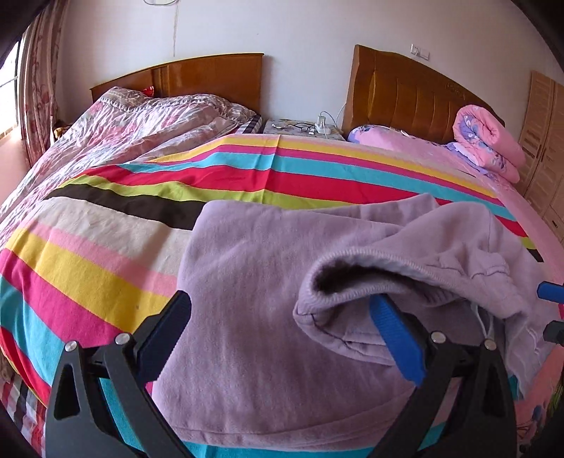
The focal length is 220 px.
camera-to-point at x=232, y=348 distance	0.112 meters.
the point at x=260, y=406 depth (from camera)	0.089 meters.
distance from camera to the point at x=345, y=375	0.109 meters.
